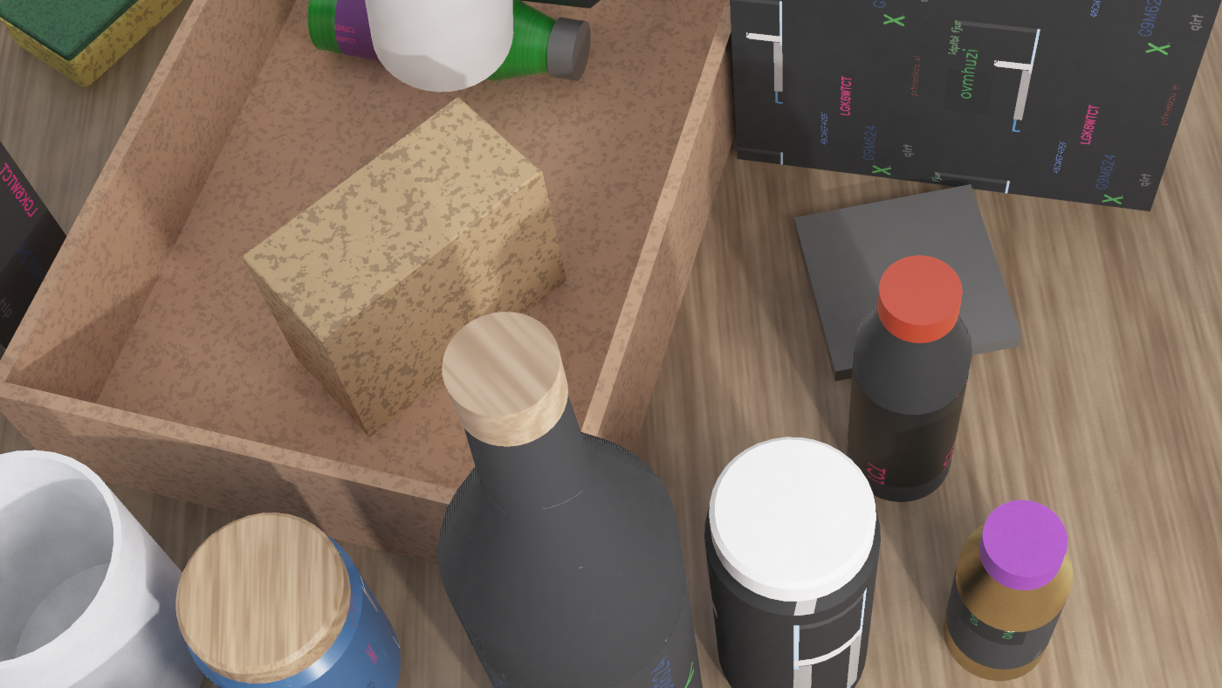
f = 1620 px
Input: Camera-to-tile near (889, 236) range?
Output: 759 millimetres.
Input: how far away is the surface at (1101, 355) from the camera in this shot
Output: 728 millimetres.
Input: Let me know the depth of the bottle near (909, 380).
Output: 613 millimetres.
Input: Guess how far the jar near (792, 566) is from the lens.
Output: 539 millimetres.
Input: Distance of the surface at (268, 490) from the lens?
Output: 688 millimetres.
